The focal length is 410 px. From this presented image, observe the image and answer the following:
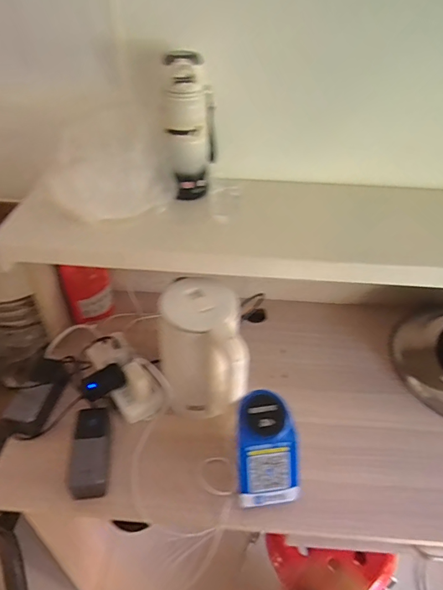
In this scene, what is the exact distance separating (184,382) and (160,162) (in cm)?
37.3

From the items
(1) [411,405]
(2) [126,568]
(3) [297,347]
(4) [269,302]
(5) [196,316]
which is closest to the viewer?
(5) [196,316]

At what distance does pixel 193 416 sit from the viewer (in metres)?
0.74

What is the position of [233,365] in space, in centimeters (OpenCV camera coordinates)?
(1.8, 10.2, 59.5)

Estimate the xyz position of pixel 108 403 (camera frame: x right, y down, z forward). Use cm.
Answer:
(-19.8, 19.1, 72.4)

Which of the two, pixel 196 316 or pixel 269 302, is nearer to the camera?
pixel 196 316

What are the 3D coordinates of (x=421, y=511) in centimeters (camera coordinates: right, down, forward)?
(31.4, 34.2, 65.0)

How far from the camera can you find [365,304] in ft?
3.11

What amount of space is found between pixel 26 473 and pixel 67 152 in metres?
0.52

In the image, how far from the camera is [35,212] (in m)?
0.66

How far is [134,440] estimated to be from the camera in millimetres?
703

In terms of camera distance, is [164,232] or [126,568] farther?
[126,568]

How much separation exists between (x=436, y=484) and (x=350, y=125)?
85.1cm

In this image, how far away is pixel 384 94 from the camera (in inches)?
33.74

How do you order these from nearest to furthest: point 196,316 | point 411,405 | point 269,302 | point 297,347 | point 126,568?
point 196,316 → point 411,405 → point 297,347 → point 269,302 → point 126,568

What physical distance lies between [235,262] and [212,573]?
3.358 ft

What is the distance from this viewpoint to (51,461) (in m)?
0.67

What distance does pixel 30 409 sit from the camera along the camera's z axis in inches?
27.05

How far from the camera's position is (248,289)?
3.259ft

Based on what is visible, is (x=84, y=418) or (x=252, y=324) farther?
(x=252, y=324)

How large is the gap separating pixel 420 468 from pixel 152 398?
47.7 cm

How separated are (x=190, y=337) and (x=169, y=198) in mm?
238

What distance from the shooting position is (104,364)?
778 millimetres
